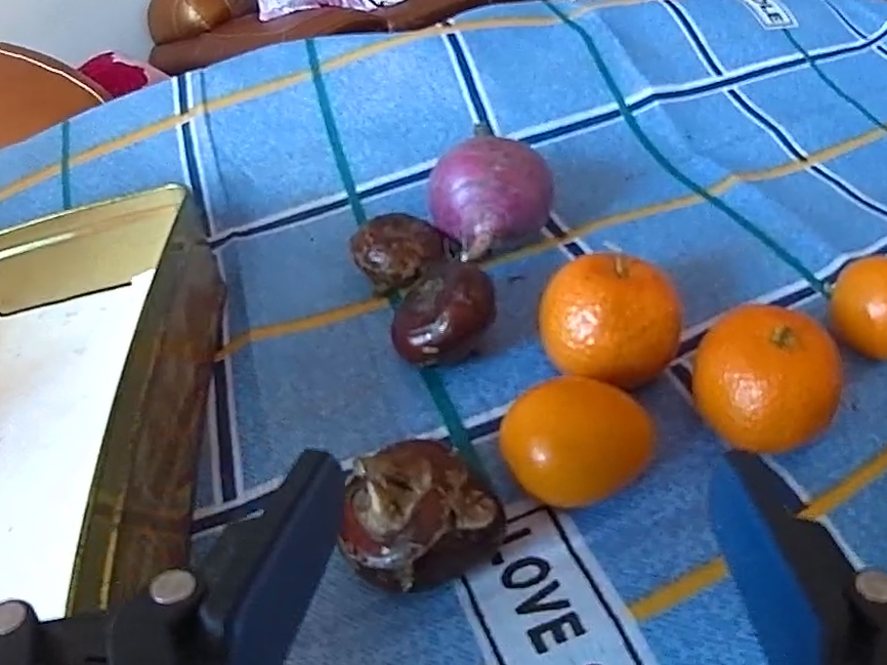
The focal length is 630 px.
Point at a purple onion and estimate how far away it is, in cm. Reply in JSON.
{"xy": [488, 184], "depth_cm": 24.1}
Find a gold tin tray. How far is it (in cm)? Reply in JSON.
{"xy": [140, 498], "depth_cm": 14.0}
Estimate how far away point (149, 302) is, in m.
0.17
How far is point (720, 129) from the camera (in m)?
0.34
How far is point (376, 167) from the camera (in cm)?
30.7
